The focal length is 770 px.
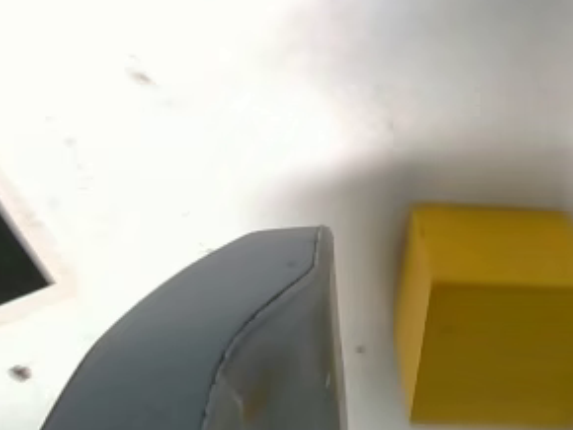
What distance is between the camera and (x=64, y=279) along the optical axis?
0.20 m

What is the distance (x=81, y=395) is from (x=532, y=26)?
5.15 inches

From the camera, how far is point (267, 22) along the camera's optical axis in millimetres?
174

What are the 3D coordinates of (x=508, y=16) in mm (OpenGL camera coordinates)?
(49, 43, -172)

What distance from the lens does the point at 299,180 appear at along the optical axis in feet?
0.62

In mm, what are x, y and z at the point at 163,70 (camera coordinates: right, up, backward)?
(-27, 32, -179)

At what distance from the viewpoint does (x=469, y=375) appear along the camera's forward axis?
0.17 meters

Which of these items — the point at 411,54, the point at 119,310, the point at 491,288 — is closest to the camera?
the point at 491,288

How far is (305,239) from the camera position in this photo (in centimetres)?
11.6

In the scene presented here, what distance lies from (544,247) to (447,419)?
0.04 metres

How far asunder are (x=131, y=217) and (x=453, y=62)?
8.6 centimetres

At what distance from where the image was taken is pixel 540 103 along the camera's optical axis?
0.590 feet

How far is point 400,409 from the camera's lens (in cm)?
21.9

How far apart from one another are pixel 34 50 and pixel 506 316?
119 mm

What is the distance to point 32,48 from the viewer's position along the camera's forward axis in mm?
178

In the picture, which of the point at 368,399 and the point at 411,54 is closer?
the point at 411,54

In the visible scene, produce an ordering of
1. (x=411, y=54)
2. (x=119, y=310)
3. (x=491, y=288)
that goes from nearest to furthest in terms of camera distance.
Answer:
(x=491, y=288), (x=411, y=54), (x=119, y=310)

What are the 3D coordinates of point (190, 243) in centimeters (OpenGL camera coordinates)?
(-2.4, -0.8, -19.8)

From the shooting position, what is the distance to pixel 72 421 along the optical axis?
0.08 metres

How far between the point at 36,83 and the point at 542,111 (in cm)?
11.6

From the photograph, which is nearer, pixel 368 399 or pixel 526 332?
pixel 526 332

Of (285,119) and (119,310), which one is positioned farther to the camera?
(119,310)

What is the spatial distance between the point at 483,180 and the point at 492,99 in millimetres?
20
